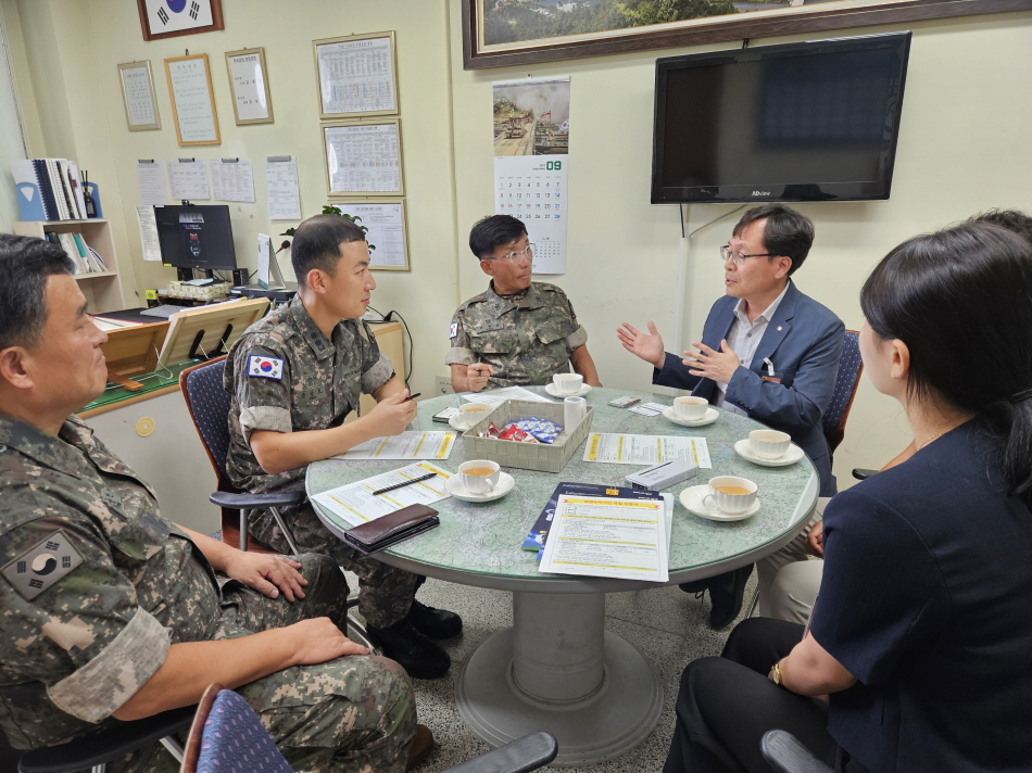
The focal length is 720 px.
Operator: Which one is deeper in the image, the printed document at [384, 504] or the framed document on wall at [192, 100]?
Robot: The framed document on wall, by depth.
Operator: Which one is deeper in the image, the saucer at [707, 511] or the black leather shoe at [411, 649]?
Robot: The black leather shoe, by depth.
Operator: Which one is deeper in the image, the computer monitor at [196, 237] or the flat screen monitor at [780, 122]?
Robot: The computer monitor, by depth.
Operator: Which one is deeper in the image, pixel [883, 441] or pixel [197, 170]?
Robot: Pixel [197, 170], by depth.
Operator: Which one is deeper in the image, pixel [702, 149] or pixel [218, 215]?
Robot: Pixel [218, 215], by depth.
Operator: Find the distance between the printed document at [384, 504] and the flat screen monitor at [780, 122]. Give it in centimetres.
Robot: Looks like 183 centimetres.
